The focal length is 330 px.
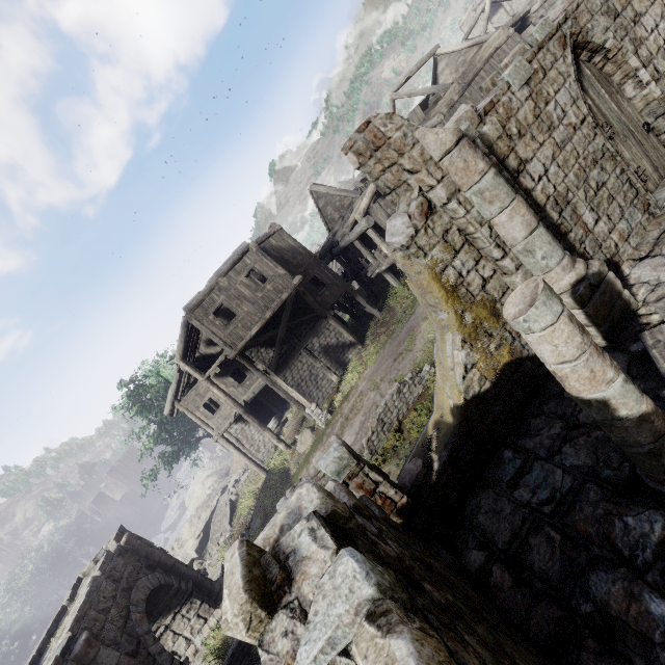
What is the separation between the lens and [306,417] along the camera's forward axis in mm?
20688

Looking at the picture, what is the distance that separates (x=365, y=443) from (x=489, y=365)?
6549 millimetres

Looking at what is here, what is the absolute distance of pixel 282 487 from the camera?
1719 cm

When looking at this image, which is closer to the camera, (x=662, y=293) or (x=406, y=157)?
(x=406, y=157)

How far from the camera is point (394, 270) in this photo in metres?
24.0

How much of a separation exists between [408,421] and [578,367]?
327 inches

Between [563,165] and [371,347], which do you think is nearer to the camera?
[563,165]

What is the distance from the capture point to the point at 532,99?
6.51 metres

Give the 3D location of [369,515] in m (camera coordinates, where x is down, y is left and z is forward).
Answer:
(2.00, -0.40, 3.63)

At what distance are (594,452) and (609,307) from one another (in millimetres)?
2678

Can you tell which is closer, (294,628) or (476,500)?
(294,628)

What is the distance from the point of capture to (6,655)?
3900 centimetres

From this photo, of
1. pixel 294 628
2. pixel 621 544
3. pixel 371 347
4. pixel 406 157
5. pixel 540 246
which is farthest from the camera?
pixel 371 347

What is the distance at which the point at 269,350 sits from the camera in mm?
18641

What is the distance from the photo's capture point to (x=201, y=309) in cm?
1572

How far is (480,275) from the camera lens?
20.2ft

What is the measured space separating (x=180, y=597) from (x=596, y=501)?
16.2 m

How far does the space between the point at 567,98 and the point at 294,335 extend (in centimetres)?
1485

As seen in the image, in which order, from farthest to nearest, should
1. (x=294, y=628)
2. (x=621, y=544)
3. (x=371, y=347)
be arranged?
(x=371, y=347), (x=621, y=544), (x=294, y=628)

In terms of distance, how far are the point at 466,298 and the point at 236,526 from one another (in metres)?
21.1

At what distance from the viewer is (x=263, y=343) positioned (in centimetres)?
1858

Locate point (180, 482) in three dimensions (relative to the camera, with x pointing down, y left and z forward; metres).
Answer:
(34.97, 35.45, 77.44)

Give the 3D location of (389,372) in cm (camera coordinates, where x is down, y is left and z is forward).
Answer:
(175, -247, 1452)
